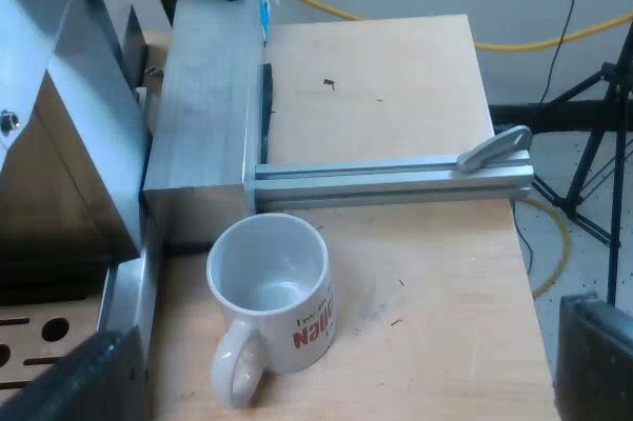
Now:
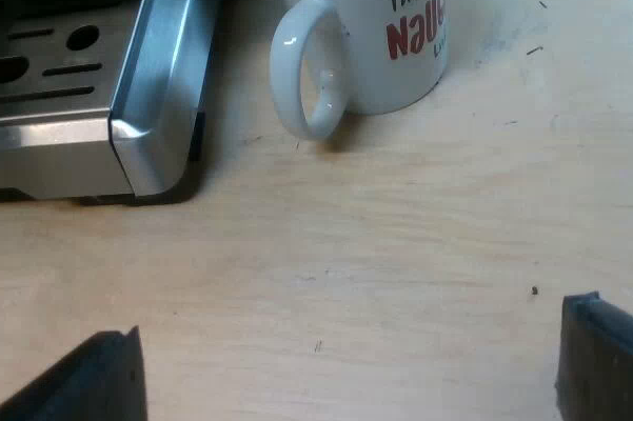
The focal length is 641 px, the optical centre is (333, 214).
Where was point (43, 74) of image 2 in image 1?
[24, 363]
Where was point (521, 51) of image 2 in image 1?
[387, 321]
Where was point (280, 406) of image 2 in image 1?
out of view
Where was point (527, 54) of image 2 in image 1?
[391, 325]
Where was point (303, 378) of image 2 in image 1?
out of view
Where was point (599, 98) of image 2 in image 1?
[440, 366]
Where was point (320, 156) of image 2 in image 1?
[243, 410]
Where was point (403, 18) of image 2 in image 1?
[305, 328]
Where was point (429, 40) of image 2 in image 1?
[322, 330]
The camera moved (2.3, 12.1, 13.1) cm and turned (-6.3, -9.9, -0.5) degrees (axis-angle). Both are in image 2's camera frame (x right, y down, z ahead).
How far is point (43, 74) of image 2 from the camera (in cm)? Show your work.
In image 1: (24, 363)
Lens distortion: small
Without the rotation = (24, 363) rotated by (6.3, 9.9, 0.5) degrees = (155, 281)
Parallax in y = 281 − 74 = 207 px
Pixels from centre = 281 − 214 = 67 px
Depth = (focal length × move down − pixels from centre × move ahead) / parallax = (641 × 12.1 − 67 × 13.1) / 207 = (7756.1 − 877.7) / 207 = 6878.4 / 207 = 33.2 cm
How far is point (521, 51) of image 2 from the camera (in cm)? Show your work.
In image 1: (387, 321)
Lens distortion: small
Without the rotation = (387, 321) rotated by (6.3, 9.9, 0.5) degrees = (499, 252)
Parallax in y = 252 − 51 = 201 px
Pixels from centre = 252 − 214 = 38 px
Depth = (focal length × move down − pixels from centre × move ahead) / parallax = (641 × 12.1 − 38 × 13.1) / 201 = (7756.1 − 497.8) / 201 = 7258.3 / 201 = 36.1 cm
